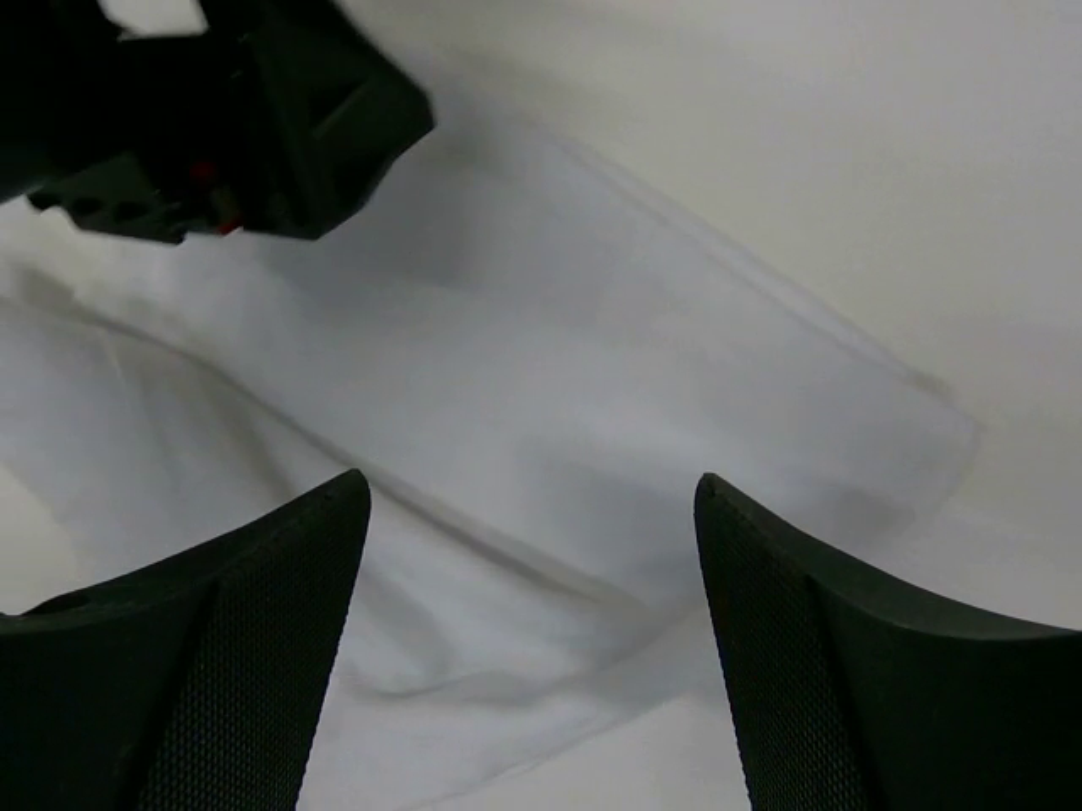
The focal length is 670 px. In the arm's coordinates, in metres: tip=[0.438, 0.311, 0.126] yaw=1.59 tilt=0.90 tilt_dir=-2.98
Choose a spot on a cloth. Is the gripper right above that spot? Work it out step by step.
Cloth: at (524, 342)
Where the gripper would land: (589, 455)
Gap right in the picture ~ -0.025 m
Gap up in the picture ~ 0.043 m
Picture right, in the arm's axes = (cos(yaw), sin(yaw)) = (cos(1.59), sin(1.59)) = (-0.019, 1.000)
Picture up, in the arm's axes = (-sin(yaw), cos(yaw)) = (-1.000, -0.019)
Move = gap right * picture right + gap up * picture up = -0.025 * (-0.019, 1.000) + 0.043 * (-1.000, -0.019) = (-0.043, -0.026) m
Target = tip + move = (0.438, 0.311) + (-0.043, -0.026) = (0.395, 0.285) m
Length of the move = sqrt((-0.043)**2 + (-0.026)**2) = 0.050 m
Lined up (within 0.02 m)? 0.050 >= 0.02, so no
